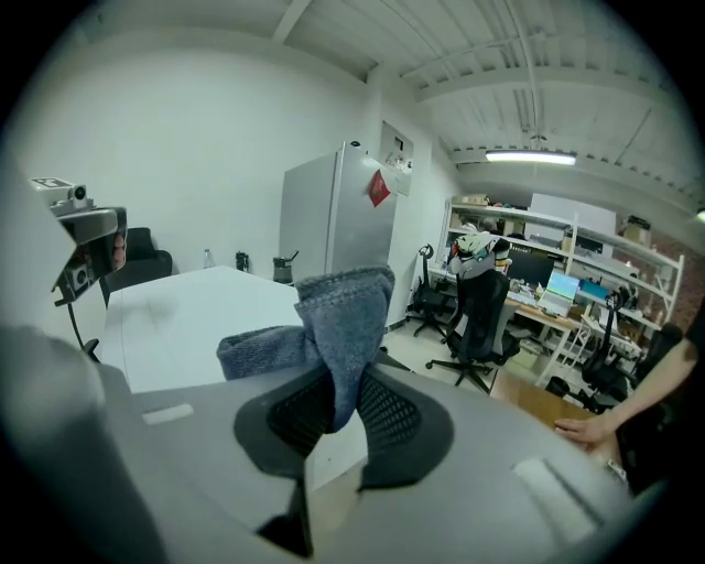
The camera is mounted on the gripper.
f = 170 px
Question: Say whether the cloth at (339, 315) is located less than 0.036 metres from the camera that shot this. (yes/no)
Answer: no

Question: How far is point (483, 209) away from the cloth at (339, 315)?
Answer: roughly 3.081 metres

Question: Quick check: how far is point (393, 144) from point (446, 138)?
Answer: My estimate is 1.770 metres.

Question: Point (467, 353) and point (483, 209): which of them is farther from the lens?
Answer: I think point (483, 209).

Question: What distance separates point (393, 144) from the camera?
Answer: Maybe 1.227 metres.

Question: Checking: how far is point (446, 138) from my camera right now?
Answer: I'd estimate 1.989 metres.

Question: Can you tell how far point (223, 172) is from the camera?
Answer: Maybe 0.776 metres.

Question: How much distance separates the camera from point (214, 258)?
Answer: The depth is 0.903 metres.

